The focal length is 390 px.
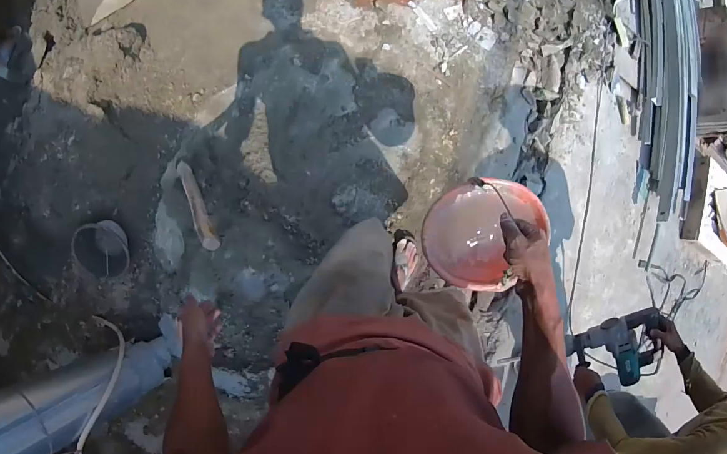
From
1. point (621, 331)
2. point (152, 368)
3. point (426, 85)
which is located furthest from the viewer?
point (426, 85)

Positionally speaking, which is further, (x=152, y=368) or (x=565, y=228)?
(x=565, y=228)

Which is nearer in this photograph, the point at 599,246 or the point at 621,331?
the point at 621,331

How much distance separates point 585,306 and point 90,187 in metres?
2.088

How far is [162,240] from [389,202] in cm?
87.6

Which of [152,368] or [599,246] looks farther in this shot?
[599,246]

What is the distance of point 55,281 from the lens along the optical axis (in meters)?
1.304

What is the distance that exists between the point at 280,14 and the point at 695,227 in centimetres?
224.6

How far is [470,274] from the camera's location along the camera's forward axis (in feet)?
2.294

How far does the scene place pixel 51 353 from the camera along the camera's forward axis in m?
1.274

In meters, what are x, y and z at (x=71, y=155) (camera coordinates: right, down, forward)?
(-1.086, -0.238, 1.106)

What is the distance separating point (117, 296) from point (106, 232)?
300mm

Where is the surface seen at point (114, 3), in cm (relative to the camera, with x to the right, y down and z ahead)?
(-110.9, -95.7, 121.8)

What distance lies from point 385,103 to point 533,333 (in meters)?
1.103

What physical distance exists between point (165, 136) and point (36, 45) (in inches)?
35.63

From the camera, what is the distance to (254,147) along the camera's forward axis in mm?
1270

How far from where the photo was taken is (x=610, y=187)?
4.815ft

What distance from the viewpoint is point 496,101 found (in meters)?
1.374

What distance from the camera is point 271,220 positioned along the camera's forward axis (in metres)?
1.175

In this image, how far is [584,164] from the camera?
1440 mm

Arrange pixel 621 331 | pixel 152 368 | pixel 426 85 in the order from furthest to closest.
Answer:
pixel 426 85 > pixel 152 368 > pixel 621 331

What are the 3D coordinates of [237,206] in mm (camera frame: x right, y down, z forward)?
(-401, -60, 1180)

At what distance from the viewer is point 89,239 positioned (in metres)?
1.209
